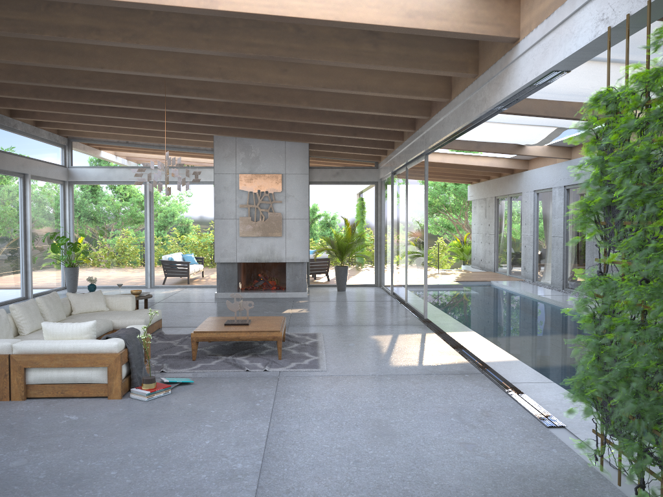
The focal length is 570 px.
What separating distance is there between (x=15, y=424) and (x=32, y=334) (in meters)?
2.36

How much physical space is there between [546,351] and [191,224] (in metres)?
9.67

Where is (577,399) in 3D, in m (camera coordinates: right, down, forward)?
(1.55, 0.95, 3.62)

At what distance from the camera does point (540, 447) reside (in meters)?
4.05

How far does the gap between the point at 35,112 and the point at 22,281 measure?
11.7 ft

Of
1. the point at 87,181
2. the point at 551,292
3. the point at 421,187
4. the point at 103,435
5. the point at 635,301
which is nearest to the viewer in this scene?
the point at 635,301

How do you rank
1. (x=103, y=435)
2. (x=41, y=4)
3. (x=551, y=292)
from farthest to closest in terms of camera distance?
(x=551, y=292) → (x=41, y=4) → (x=103, y=435)

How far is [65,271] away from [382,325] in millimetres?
8149

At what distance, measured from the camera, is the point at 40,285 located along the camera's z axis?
42.8ft

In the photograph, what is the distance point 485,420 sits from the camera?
4618 mm

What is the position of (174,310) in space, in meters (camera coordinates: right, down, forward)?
(-2.91, 1.15, 10.66)

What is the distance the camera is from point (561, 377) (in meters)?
6.14

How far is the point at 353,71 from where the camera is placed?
7103mm

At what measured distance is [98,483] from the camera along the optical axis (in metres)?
3.50

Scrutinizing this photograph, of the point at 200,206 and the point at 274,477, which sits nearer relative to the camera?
the point at 274,477

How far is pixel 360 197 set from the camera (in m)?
14.6

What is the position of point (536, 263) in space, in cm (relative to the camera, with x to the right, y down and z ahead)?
(552, 39, 1546)

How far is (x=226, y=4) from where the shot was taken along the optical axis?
185 inches

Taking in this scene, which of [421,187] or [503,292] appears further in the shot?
[503,292]

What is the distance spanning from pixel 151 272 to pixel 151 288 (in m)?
0.39

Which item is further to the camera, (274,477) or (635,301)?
(274,477)

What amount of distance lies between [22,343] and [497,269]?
15.8m

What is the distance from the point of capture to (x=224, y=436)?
4273 millimetres
